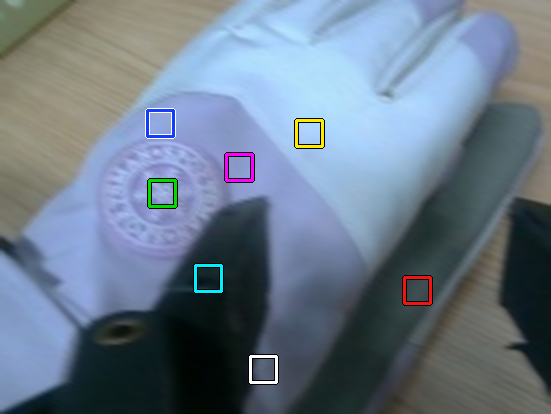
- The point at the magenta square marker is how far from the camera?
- It's roughly 14cm from the lens.
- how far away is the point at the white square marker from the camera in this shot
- Close to 9cm.
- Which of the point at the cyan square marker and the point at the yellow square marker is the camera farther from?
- The point at the yellow square marker is the farther one.
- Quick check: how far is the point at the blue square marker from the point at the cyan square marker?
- My estimate is 8cm.
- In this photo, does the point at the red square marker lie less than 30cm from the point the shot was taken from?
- yes
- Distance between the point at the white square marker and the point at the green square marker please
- Just about 6cm.
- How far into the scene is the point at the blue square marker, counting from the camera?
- 14cm from the camera.
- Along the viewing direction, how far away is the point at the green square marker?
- It's about 13cm away.
